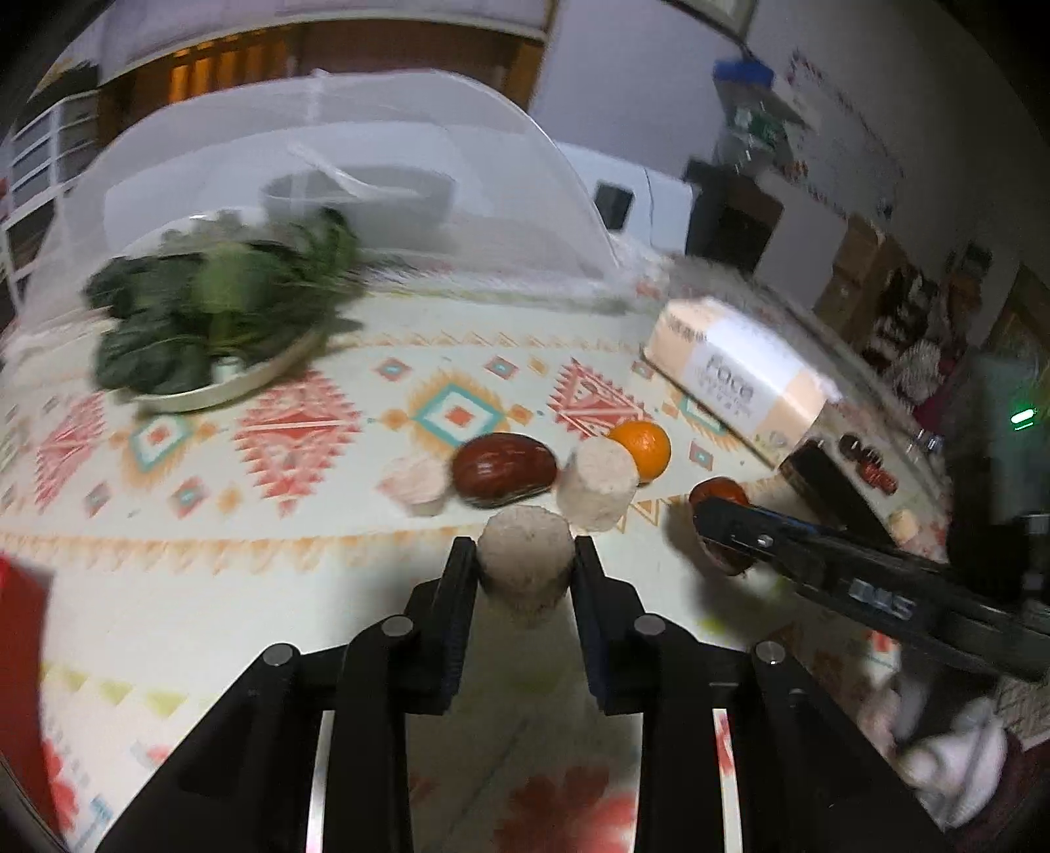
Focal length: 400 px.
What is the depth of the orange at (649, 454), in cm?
20.3
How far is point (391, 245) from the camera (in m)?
0.274
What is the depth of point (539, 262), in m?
0.317
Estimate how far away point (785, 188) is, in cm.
132.1
